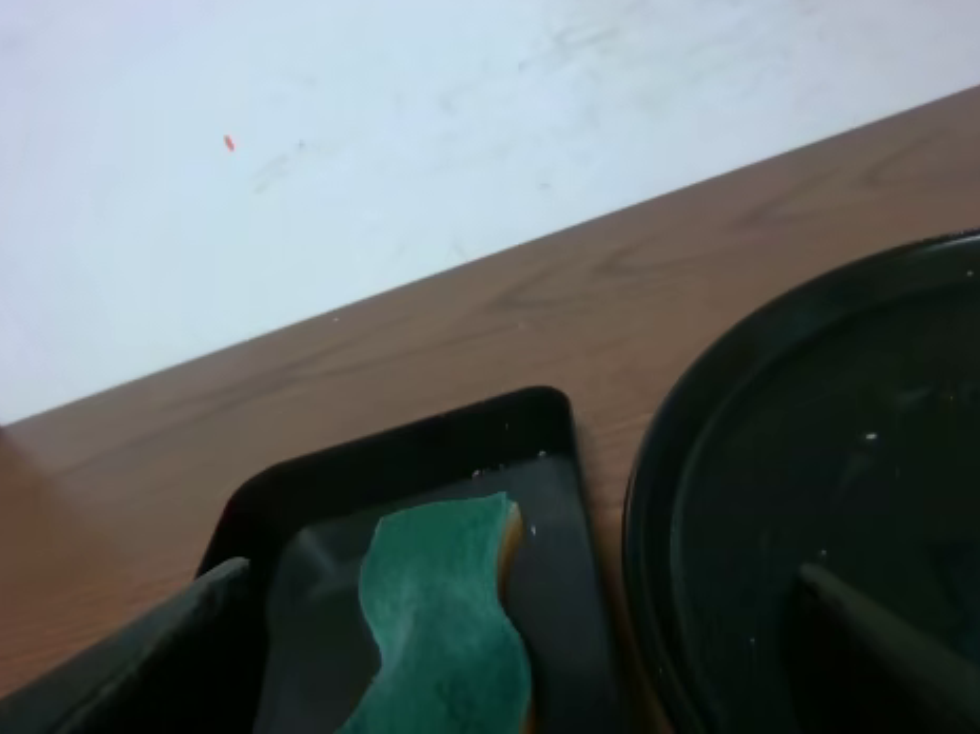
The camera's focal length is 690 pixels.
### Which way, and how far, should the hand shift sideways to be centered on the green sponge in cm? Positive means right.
-2.5

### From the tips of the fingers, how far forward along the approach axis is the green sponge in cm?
9.4

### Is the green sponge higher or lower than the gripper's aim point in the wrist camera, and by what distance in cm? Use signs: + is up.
-13.7

